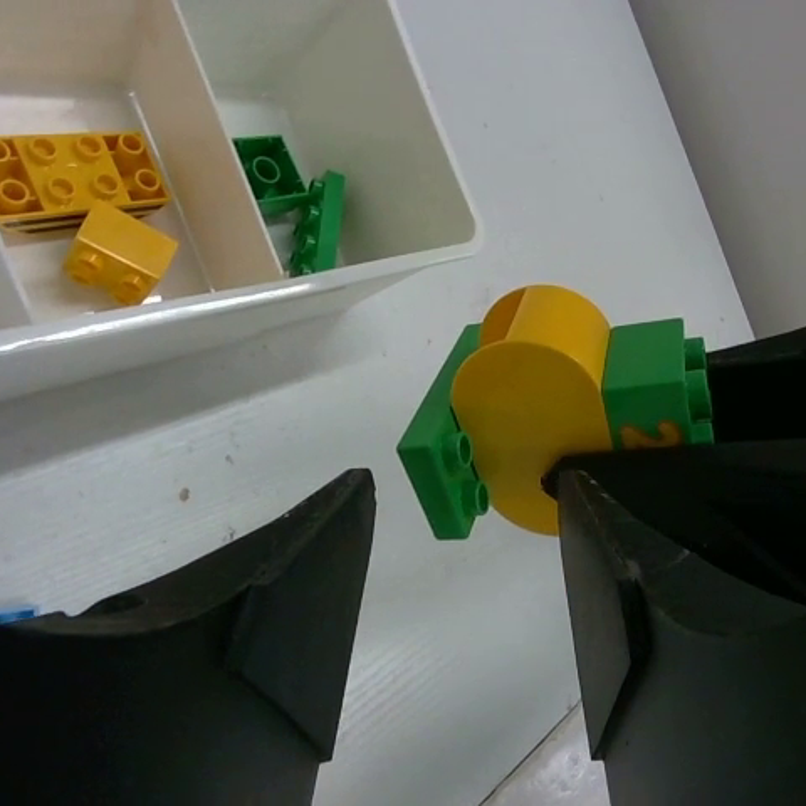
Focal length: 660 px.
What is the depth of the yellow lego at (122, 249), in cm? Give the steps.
Actual span ≈ 3.0 cm
Opposite edges: (102, 286), (139, 220)
Apparent span = √((139 − 102)² + (286 − 220)²) = 76 px
Distance from the camera = focal length × actual span / apparent span = 660 × 3.0 / 76 = 26.1 cm
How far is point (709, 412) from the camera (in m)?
0.159
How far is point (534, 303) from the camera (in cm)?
16.7
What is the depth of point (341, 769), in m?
0.294
